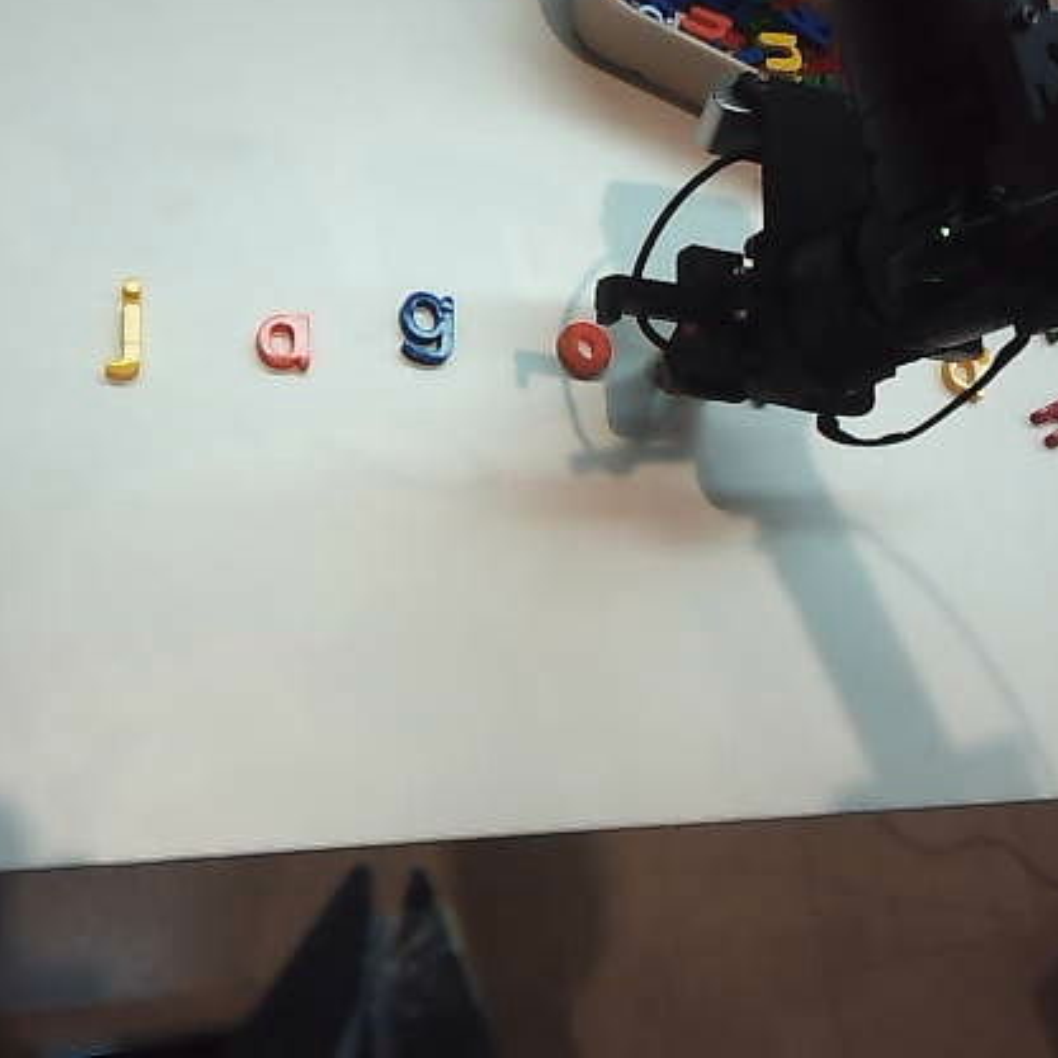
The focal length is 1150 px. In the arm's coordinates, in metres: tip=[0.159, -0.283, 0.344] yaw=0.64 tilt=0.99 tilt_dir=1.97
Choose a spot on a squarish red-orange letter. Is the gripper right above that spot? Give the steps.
Squarish red-orange letter: pixel (280, 343)
Where the gripper would land: (58, 986)
Offset right in the image ≈ 0.026 m
Offset up in the image ≈ 0.232 m
Image right, in the arm's axes = (cos(yaw), sin(yaw)) = (cos(0.64), sin(0.64)) = (0.802, 0.597)
Image up, in the arm's axes = (-sin(yaw), cos(yaw)) = (-0.597, 0.802)
Move = offset right × image right + offset up × image up = 0.026 × (0.802, 0.597) + 0.232 × (-0.597, 0.802) = (-0.118, 0.202) m
Goal = tip + move = (0.159, -0.283) + (-0.118, 0.202) = (0.041, -0.081) m
Distance to move = √((-0.118)² + 0.202²) = 0.234 m
Lined up (within 0.02 m)? 0.234 ≥ 0.02, so no
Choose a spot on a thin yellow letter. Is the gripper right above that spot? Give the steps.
Thin yellow letter: pixel (125, 331)
Where the gripper would land: (58, 986)
Offset right in the image ≈ -0.033 m, after correcting for the viewing angle (in raw pixels, the point is right of the landing spot)
Offset up in the image ≈ 0.224 m
Image right, in the arm's axes = (cos(yaw), sin(yaw)) = (cos(0.64), sin(0.64)) = (0.802, 0.597)
Image up, in the arm's axes = (-sin(yaw), cos(yaw)) = (-0.597, 0.802)
Move = offset right × image right + offset up × image up = -0.033 × (0.802, 0.597) + 0.224 × (-0.597, 0.802) = (-0.160, 0.160) m
Goal = tip + move = (0.159, -0.283) + (-0.160, 0.160) = (-0.001, -0.123) m
Distance to move = √((-0.160)² + 0.160²) = 0.226 m
Lined up (within 0.02 m)? 0.226 ≥ 0.02, so no
